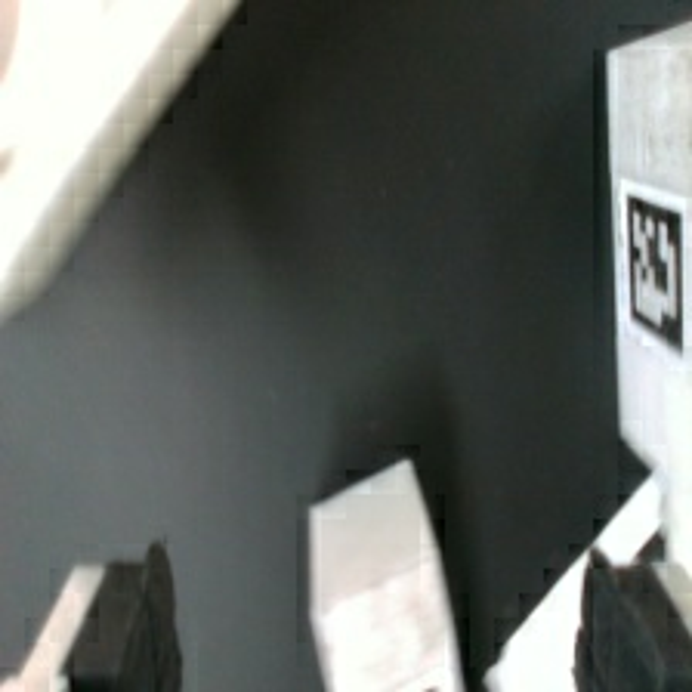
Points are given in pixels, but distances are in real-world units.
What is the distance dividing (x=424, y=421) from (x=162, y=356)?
7.4 centimetres

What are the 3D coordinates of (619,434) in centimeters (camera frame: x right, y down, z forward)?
(8.1, 1.6, 14.7)

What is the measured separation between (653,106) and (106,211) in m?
0.136

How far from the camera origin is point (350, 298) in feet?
0.439

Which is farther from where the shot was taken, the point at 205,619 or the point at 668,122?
the point at 205,619

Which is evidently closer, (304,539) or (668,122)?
(668,122)

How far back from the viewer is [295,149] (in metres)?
0.126

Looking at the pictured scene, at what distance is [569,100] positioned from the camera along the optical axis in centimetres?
13.0

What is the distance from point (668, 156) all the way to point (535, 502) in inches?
2.55

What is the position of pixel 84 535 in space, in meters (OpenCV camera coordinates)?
(-0.075, 0.031, 0.138)

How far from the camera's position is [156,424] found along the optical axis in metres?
0.135

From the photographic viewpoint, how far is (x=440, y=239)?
0.437 feet

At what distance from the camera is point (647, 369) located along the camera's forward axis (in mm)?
132

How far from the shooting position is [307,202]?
0.129 metres

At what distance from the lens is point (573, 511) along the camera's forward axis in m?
0.150

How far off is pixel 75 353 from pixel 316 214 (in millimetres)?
67

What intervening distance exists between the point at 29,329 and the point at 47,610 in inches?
1.87

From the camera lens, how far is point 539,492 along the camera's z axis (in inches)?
5.83

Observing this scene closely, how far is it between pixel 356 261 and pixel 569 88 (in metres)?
0.062

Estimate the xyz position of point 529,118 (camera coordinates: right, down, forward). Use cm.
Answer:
(4.8, -3.3, 13.0)
